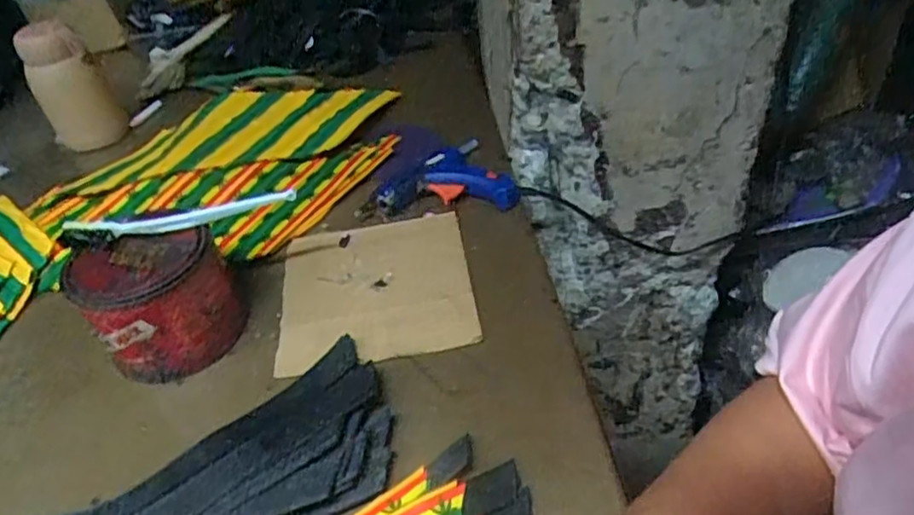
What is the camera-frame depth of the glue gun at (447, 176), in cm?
61.8
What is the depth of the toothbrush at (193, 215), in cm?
47.7
